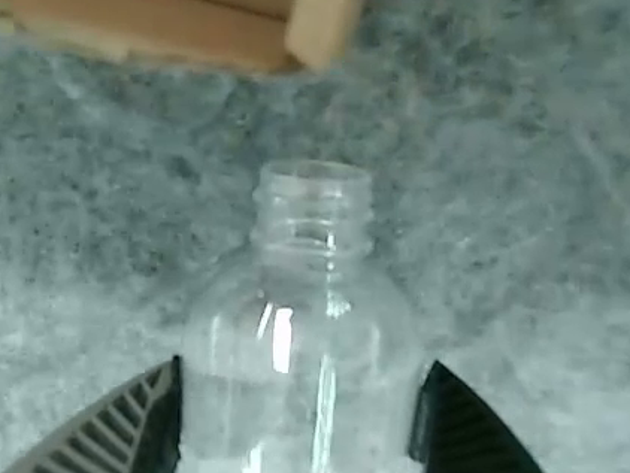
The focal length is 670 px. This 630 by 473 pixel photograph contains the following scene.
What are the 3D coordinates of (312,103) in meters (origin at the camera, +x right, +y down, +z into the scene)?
(-0.001, -0.027, 0.139)

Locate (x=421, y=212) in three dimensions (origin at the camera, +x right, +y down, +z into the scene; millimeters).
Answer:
(22, -5, 142)

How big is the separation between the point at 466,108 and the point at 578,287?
44 millimetres

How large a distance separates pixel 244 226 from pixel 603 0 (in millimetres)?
80

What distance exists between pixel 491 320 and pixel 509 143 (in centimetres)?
3.8

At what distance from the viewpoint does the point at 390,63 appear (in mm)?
134

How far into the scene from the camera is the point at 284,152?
142 millimetres

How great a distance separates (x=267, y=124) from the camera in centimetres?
14.1

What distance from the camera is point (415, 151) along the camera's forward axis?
0.139m

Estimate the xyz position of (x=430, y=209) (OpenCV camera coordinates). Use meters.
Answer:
(0.024, -0.005, 0.142)

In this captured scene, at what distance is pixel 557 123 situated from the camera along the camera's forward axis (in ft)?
0.442

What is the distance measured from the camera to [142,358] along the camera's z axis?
0.526 feet

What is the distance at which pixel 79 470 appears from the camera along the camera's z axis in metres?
0.090

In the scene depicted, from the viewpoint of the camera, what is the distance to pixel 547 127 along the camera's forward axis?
13.5 centimetres

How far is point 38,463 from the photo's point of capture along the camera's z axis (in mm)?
89

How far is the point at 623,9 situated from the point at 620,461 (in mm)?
97

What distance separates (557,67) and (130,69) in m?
0.084

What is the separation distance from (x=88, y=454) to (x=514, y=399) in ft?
0.322
